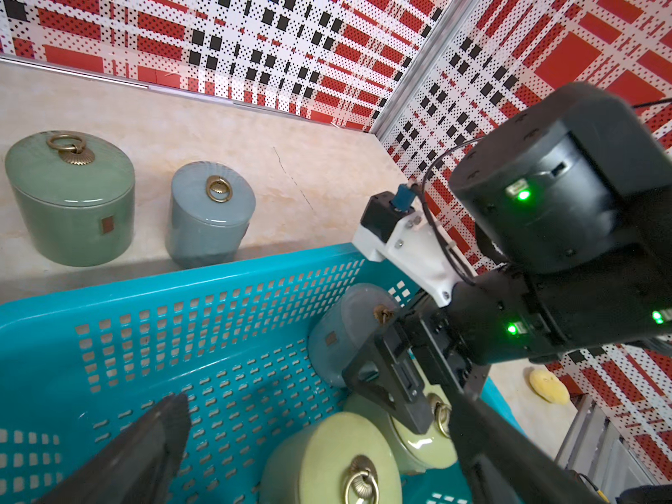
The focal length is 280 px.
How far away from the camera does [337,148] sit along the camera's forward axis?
0.64 m

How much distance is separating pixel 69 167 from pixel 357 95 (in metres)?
0.67

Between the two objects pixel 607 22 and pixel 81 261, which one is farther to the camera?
pixel 607 22

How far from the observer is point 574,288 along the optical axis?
0.506ft

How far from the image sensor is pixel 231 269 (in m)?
0.21

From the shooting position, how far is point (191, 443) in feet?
0.74

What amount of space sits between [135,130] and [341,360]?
40.0 centimetres

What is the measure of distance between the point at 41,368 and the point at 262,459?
176mm

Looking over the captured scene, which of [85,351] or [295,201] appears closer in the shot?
[85,351]

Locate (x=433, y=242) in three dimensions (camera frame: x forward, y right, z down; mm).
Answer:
(225, 74, -7)

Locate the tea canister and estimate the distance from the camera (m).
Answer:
[342, 323], 0.261 m

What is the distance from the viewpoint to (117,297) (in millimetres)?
160

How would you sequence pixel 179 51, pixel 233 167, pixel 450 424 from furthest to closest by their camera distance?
pixel 179 51, pixel 233 167, pixel 450 424

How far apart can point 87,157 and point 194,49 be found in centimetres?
37.8

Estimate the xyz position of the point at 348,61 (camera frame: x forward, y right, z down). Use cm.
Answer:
(64.7, 2.6, -40.8)

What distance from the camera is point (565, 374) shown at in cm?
61.5

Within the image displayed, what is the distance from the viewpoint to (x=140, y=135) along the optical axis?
376mm

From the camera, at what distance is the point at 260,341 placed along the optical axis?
0.972 feet
